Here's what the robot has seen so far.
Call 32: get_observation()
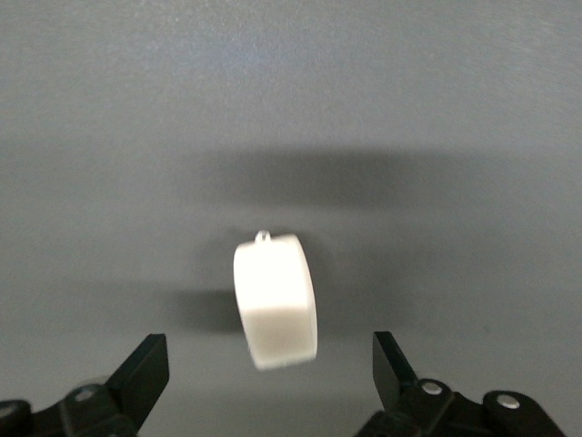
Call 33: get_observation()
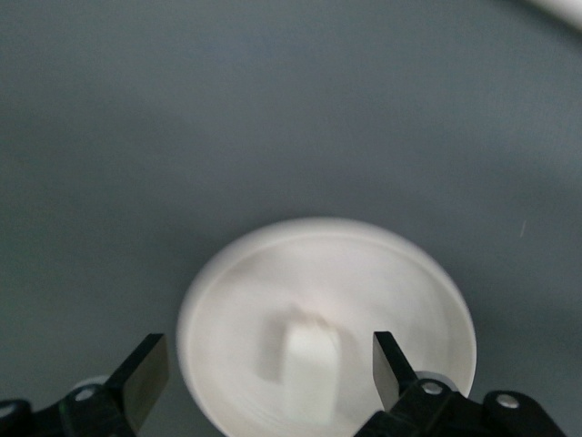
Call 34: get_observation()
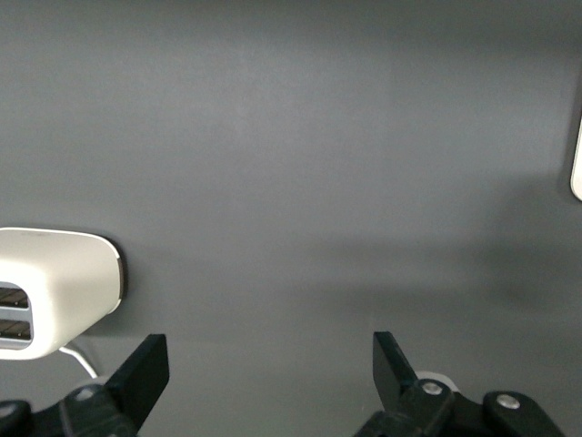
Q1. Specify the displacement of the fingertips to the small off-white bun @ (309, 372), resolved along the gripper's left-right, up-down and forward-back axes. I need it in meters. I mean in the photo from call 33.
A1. It needs 0.022 m to the right, 0.062 m down and 0.101 m forward.

